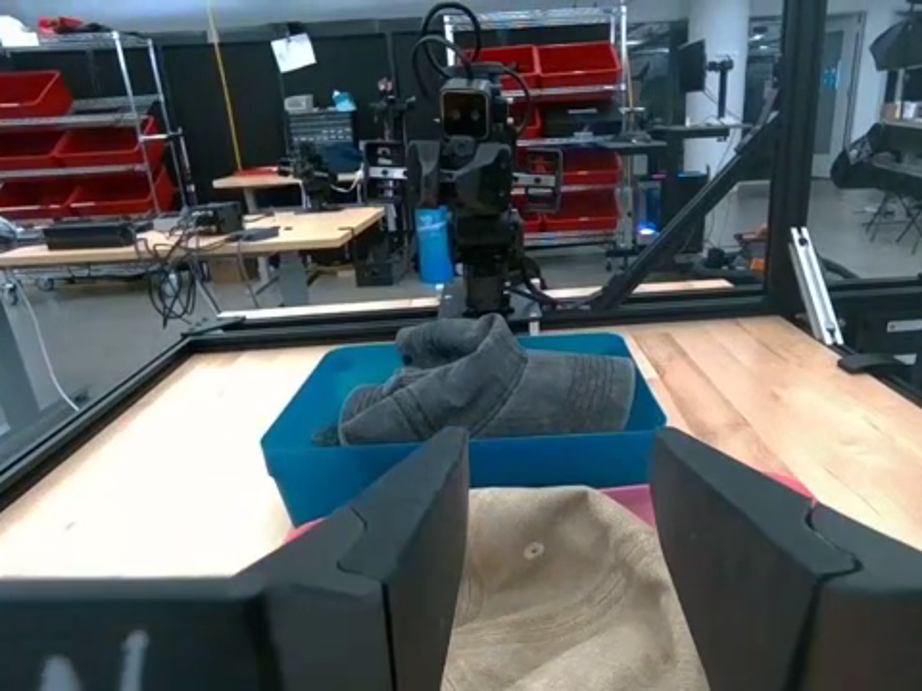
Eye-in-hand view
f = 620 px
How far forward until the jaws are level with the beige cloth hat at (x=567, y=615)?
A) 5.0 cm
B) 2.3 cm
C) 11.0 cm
C
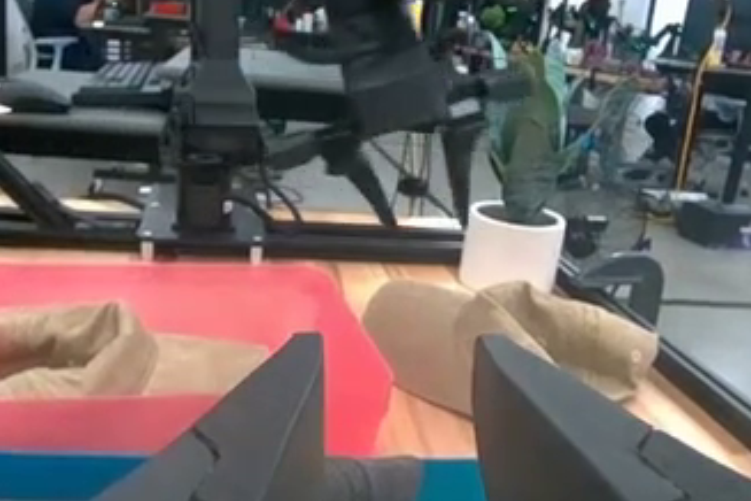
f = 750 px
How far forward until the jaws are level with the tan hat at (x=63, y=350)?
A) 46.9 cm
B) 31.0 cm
B
